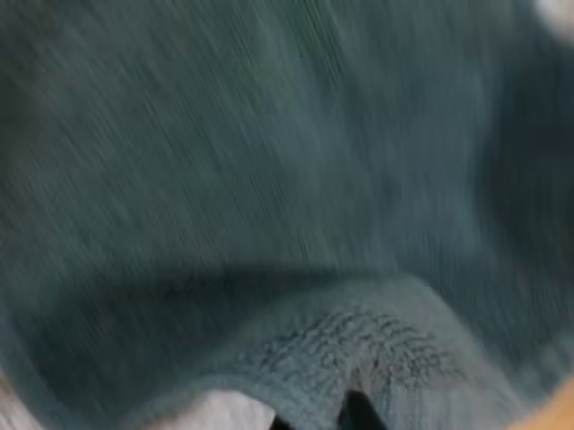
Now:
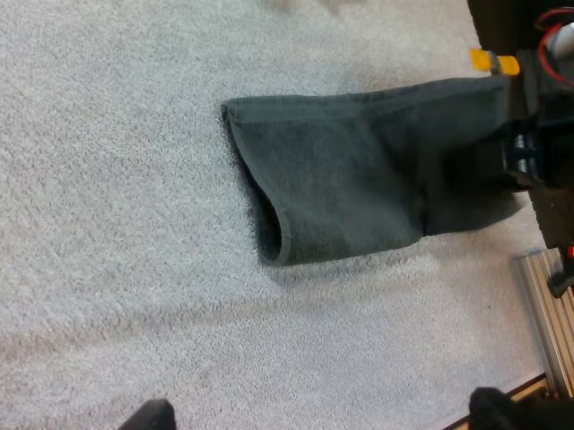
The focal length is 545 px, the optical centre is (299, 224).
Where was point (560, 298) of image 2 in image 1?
out of view
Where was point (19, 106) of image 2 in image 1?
out of view
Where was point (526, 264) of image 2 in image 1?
out of view
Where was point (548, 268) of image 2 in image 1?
out of view
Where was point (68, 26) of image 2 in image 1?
out of view
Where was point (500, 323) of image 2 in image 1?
out of view
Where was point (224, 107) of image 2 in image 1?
out of view
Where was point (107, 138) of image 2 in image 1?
out of view
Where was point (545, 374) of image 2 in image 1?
out of view
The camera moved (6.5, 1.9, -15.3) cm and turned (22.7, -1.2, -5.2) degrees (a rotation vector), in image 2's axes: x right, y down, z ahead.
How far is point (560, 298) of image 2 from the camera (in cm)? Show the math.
In image 1: out of view, so can't triangulate
Estimated depth ≈ 52.1 cm
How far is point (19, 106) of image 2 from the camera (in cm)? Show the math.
In image 1: out of view, so can't triangulate
Estimated depth ≈ 25.8 cm
